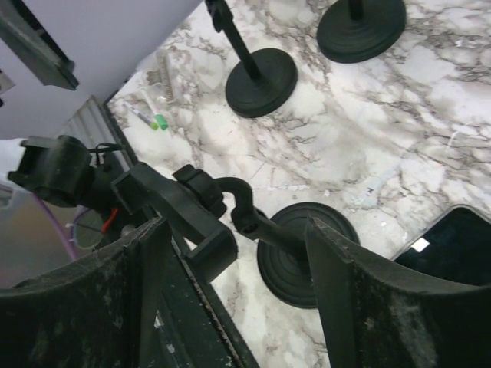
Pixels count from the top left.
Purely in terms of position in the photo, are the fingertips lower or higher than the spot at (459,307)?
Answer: Higher
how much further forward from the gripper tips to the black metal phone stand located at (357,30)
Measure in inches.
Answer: 12.3 in
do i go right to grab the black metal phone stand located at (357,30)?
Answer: Yes
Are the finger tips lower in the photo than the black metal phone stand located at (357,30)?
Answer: Yes
